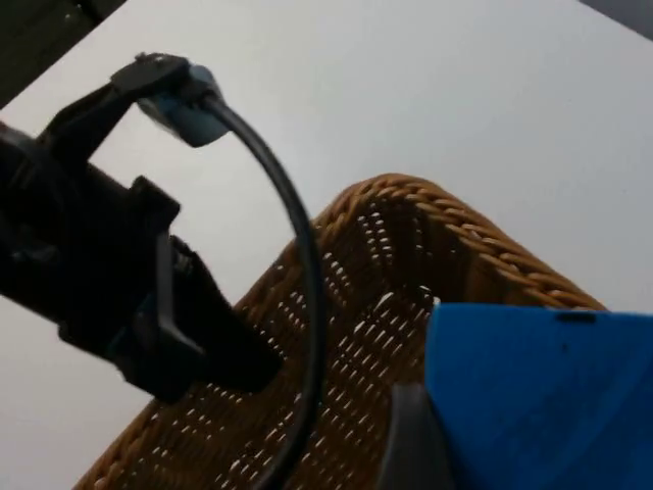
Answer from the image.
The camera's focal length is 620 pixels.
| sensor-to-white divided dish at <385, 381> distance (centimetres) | Not in view. |
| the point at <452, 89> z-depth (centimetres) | 53.2 |
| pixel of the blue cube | <541, 399> |
